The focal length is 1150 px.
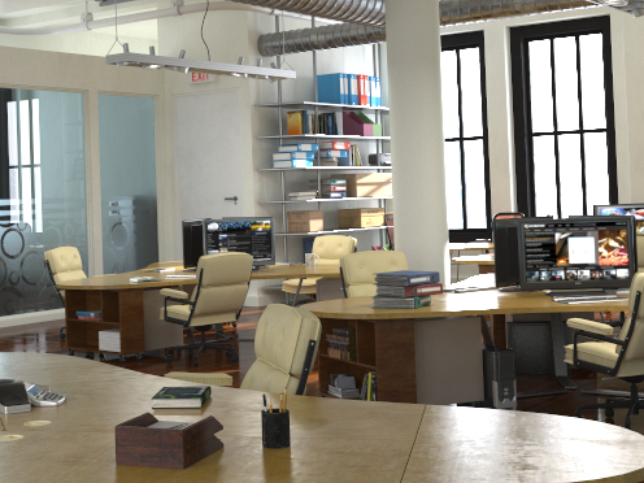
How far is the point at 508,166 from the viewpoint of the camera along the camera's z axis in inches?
701

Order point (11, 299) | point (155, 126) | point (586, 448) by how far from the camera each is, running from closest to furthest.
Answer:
point (586, 448) < point (11, 299) < point (155, 126)

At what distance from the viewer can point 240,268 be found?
34.6 ft

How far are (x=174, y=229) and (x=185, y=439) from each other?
13.3 m

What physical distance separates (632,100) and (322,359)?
31.3 feet

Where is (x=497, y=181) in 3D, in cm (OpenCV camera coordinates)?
(263, -93, 1791)

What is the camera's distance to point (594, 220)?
8.54 m

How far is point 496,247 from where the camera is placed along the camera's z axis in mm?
8814

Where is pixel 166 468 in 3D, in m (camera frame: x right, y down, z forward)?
(-0.46, 0.67, 3.42)

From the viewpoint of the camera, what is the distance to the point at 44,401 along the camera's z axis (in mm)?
4452

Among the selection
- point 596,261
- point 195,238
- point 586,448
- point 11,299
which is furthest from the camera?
point 11,299

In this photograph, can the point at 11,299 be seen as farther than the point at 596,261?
Yes

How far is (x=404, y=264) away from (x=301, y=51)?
6.27 meters

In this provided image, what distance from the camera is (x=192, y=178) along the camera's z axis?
53.9 ft

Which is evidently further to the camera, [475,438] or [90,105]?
[90,105]

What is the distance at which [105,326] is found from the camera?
11.2 meters

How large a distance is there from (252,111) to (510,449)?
492 inches

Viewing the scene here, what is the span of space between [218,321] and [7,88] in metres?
5.24

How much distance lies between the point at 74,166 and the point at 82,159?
19 cm

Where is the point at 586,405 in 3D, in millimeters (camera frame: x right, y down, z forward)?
(1640, 1023, 7622)

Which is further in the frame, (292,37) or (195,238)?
(292,37)

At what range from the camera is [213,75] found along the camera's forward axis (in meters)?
16.0

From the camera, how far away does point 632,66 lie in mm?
16486
